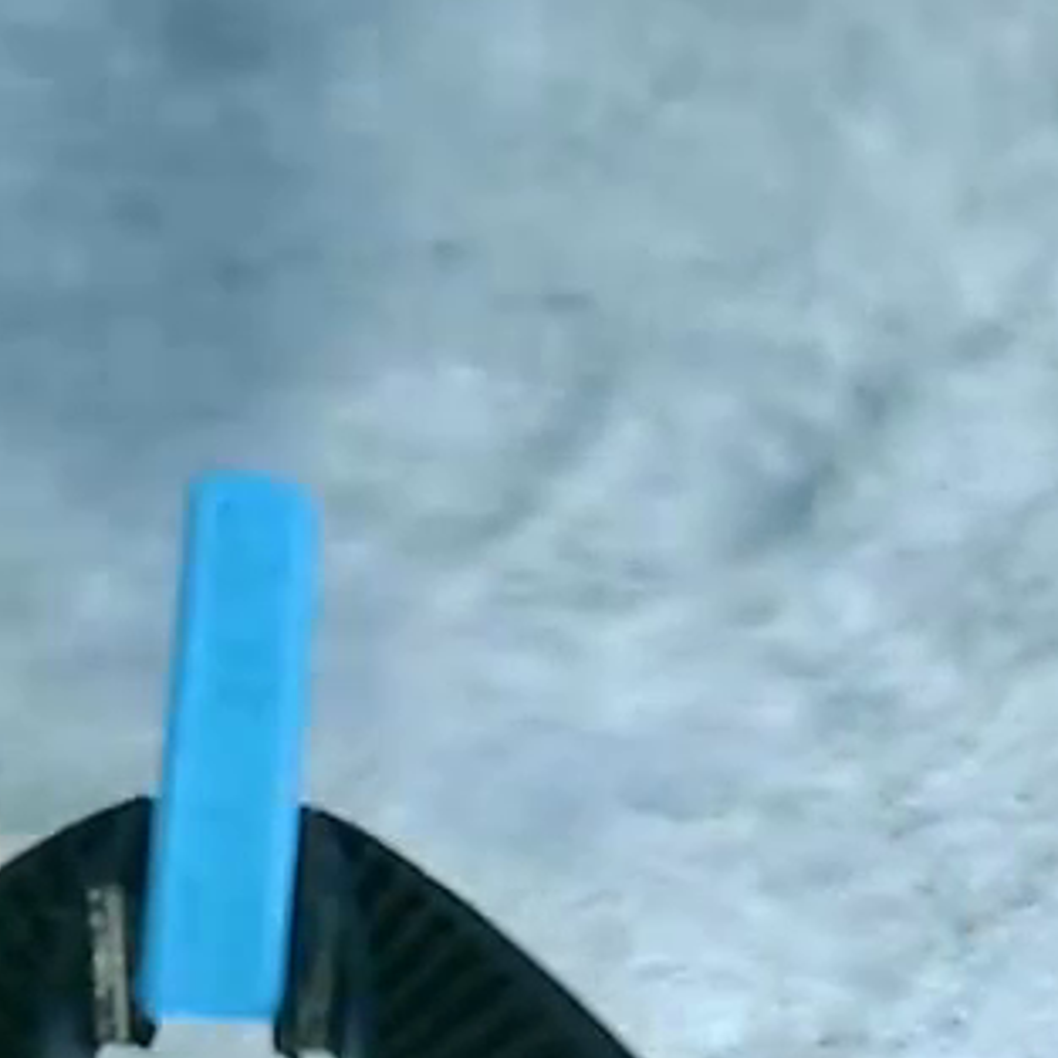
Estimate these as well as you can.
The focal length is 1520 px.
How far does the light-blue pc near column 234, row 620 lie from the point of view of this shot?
About 11 cm from the camera.
